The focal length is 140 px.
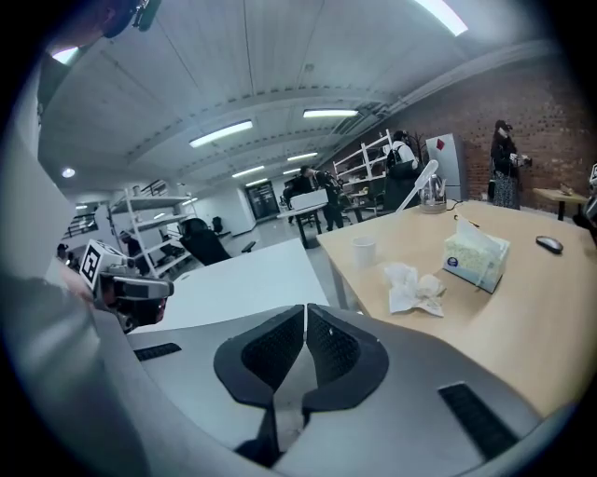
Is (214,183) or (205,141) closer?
(205,141)

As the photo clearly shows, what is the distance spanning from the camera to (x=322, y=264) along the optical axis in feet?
6.68

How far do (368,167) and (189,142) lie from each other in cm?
408.2

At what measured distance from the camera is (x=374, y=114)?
2.60 metres

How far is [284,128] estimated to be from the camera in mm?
3187

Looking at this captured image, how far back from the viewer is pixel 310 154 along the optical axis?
16.291 ft

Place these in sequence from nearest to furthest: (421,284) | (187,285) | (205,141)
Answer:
(421,284)
(187,285)
(205,141)

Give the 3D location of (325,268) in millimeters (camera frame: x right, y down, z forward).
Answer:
(273, 430, 1907)

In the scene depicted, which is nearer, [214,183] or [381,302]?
[381,302]

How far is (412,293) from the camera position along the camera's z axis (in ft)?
0.69

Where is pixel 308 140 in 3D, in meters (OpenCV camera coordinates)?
(0.102, -3.310, 4.229)

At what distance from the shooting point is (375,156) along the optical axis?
3383mm

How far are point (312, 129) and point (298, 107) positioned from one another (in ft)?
4.66

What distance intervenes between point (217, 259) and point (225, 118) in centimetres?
256.0

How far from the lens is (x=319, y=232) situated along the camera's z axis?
110.54 inches

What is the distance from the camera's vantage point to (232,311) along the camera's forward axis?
329mm

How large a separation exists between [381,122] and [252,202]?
5.09 m

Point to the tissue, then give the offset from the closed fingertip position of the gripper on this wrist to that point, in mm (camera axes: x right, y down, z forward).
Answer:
(414, 287), offset (210, 40, 110)
